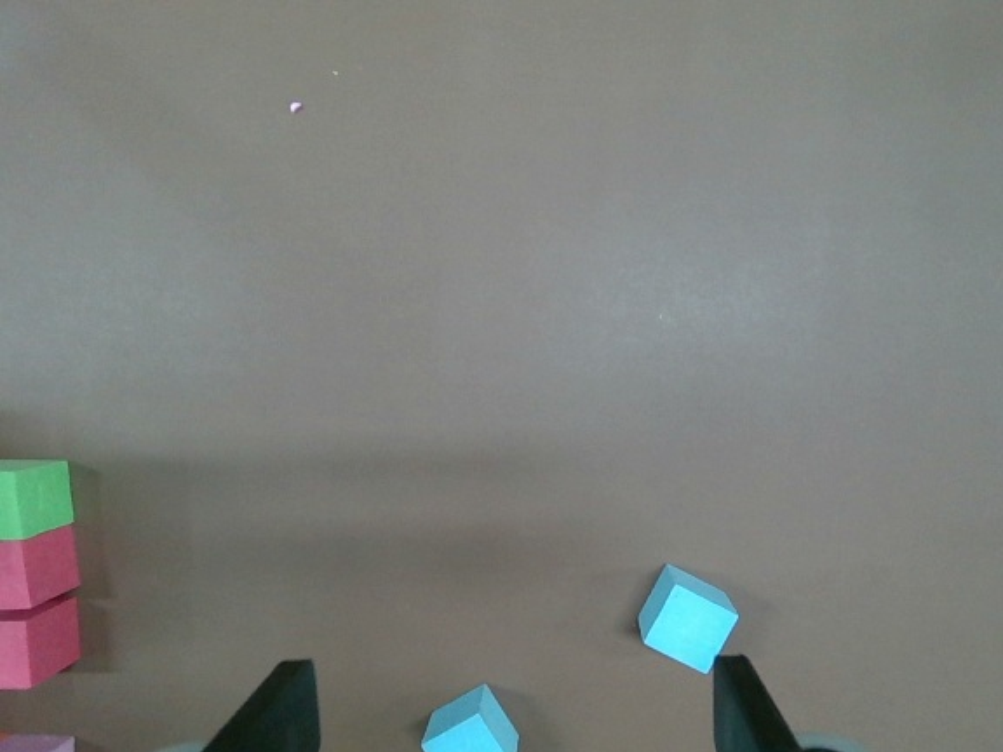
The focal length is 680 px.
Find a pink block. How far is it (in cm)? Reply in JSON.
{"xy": [40, 564], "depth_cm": 58.1}
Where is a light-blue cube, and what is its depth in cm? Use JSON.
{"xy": [471, 744], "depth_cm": 57.4}
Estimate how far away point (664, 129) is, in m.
0.585
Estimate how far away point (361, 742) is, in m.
0.641
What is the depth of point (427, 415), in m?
0.612
